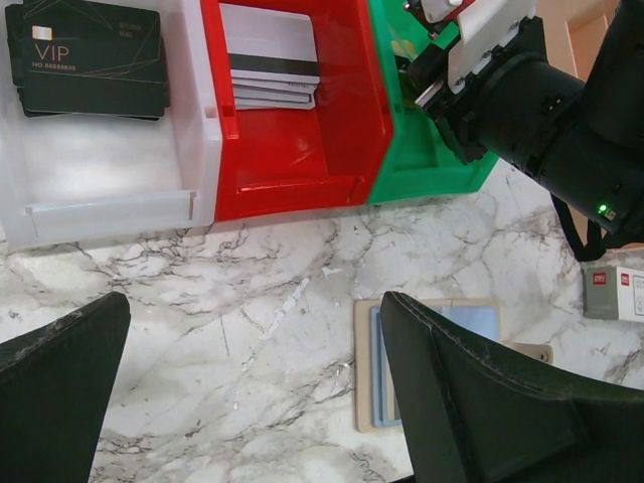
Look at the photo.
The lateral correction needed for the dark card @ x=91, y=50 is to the left.
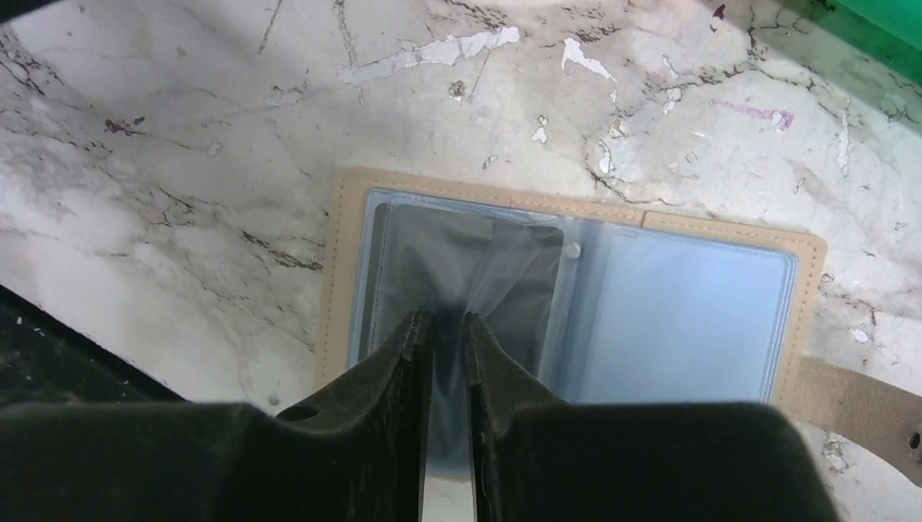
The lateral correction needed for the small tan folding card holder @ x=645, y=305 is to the right.
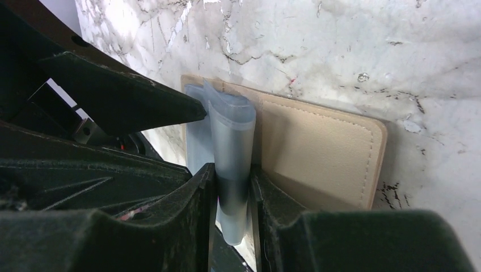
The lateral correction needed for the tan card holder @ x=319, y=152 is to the right.
